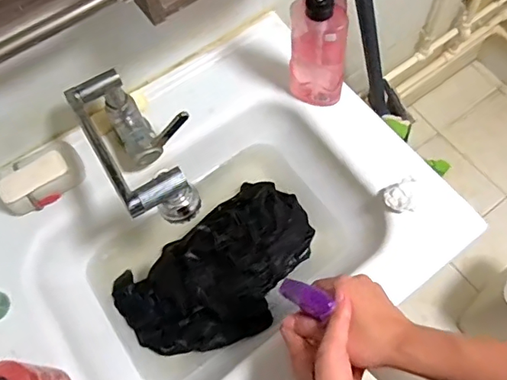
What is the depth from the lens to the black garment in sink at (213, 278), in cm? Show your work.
Opposite edges: (139, 342), (308, 217)
True span across the view ≈ 30.3 cm
Span in the image = √((308 − 139)² + (342 − 217)²) = 210 px
Focal length ≈ 500 px
Distance = focal length × true span ÷ span in the image = 500 × 30.3 ÷ 210 = 72.1 cm
